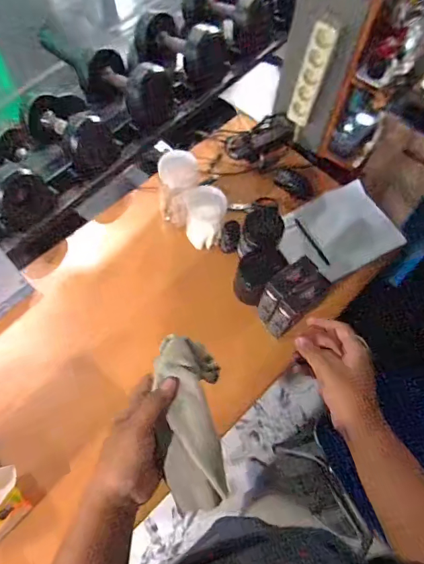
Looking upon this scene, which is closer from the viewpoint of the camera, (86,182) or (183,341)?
(183,341)

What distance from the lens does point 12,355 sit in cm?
91.9

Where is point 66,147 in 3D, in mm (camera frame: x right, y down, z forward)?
(-369, -336, 1057)

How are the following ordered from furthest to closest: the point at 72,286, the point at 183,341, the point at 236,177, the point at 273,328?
the point at 236,177 > the point at 72,286 > the point at 273,328 > the point at 183,341

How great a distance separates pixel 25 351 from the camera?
937 millimetres

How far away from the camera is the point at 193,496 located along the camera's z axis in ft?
1.331

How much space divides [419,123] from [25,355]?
8.105ft

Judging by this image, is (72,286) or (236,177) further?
(236,177)

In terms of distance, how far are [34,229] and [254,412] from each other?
113.2cm

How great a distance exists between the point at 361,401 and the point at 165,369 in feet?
0.793

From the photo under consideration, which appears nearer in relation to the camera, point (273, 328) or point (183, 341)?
point (183, 341)

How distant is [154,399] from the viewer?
16.38 inches

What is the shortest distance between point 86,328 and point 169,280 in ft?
0.830

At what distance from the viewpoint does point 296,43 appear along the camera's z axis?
3.663ft

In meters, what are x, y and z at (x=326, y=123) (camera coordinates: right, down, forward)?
(0.320, -0.439, 1.202)

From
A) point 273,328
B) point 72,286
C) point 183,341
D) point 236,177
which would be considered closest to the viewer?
point 183,341

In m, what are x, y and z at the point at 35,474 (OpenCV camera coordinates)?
(-0.347, 0.379, 0.748)

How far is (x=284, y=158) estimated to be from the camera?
1232 millimetres

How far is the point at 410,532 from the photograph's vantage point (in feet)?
1.372

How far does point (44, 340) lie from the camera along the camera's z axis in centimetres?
96.5

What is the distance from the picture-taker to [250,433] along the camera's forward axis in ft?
5.368

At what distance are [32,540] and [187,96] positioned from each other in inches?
46.74

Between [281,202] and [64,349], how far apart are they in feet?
2.379
